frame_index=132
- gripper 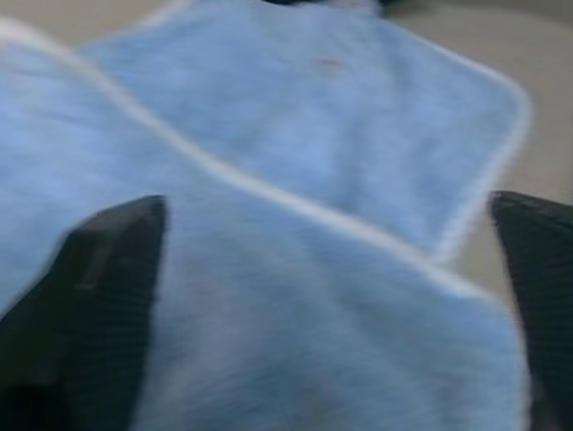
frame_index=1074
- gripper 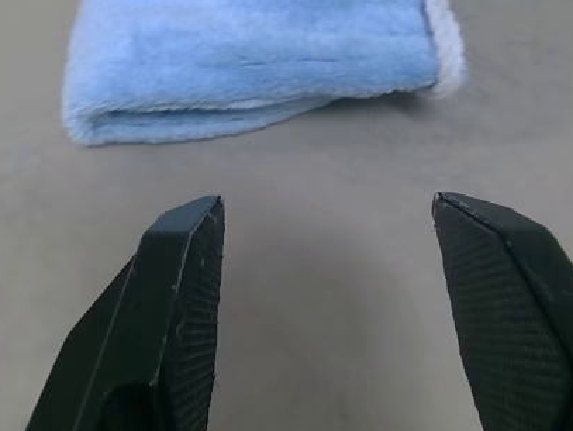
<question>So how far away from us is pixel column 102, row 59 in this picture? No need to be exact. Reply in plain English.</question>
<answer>About 7 inches from the camera.</answer>
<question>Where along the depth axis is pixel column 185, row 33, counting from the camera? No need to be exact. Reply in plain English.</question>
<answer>Its depth is about 7 inches.</answer>
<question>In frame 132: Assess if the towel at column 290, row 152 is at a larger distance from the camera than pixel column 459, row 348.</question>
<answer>yes</answer>
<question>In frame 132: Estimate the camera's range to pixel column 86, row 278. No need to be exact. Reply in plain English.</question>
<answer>I'd estimate 3 inches.</answer>
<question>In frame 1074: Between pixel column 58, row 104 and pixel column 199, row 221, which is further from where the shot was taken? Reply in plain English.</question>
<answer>Farther: pixel column 58, row 104</answer>
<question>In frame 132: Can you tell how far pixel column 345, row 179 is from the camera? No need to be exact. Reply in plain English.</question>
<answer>Pixel column 345, row 179 sits about 8 inches away.</answer>
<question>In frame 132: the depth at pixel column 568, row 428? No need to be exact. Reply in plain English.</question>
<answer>3 inches.</answer>
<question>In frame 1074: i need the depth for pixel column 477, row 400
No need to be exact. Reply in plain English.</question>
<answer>Close to 3 inches.</answer>
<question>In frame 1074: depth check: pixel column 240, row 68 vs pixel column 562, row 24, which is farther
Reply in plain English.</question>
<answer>Pixel column 562, row 24 lies farther out.</answer>
